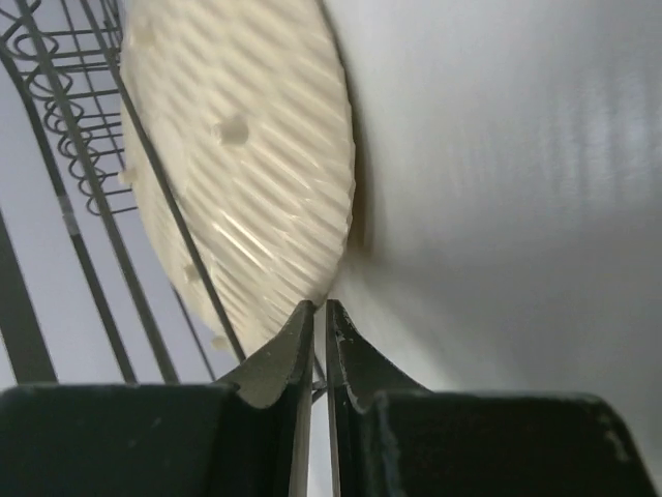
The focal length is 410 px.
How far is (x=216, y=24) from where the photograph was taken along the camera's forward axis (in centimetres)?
11.6

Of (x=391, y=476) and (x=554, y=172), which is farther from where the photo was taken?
(x=554, y=172)

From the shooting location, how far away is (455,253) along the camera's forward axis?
0.099 metres

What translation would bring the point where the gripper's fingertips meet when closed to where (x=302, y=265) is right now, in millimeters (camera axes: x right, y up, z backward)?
(-5, 16, 19)

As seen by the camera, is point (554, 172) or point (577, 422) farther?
point (554, 172)

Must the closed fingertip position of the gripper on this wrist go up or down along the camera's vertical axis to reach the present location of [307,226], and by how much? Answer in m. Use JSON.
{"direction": "up", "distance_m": 0.028}

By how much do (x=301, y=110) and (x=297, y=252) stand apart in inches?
1.68

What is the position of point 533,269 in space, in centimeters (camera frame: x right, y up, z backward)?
(4.0, -0.4, -8.0)

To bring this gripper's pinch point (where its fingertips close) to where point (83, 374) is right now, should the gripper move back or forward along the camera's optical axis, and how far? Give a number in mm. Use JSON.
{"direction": "forward", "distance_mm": 364}

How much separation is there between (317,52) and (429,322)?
0.081 metres

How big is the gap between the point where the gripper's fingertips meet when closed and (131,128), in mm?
109

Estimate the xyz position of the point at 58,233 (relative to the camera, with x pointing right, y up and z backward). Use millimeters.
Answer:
(-322, 22, -473)

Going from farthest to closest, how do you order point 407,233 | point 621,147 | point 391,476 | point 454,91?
1. point 407,233
2. point 454,91
3. point 621,147
4. point 391,476

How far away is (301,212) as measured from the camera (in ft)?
0.404

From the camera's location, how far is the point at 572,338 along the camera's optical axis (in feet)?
0.256

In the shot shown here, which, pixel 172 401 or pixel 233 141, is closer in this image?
pixel 172 401

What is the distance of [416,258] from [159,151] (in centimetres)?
10.6

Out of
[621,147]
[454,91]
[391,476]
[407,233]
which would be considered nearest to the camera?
[391,476]

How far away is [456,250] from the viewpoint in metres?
0.098

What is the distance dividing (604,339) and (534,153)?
3.6 cm

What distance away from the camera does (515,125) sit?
0.239ft

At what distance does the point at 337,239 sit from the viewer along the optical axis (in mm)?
123

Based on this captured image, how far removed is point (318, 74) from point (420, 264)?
0.059 meters

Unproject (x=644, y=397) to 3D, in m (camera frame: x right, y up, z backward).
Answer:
(0.055, -0.025, -0.070)

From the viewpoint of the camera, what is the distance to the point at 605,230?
65mm

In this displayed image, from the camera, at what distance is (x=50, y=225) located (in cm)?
46.8

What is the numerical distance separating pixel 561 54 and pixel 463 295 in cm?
5.7
